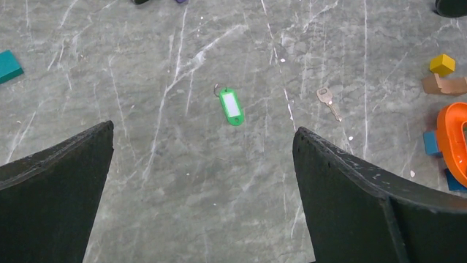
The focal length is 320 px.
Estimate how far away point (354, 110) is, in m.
0.454
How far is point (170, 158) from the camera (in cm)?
35.4
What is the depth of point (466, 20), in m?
0.617
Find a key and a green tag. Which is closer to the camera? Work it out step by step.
Key: at (324, 95), depth ≈ 44.8 cm
Green tag: at (228, 97), depth ≈ 39.8 cm
Depths: 39.8 < 44.8
Answer: green tag
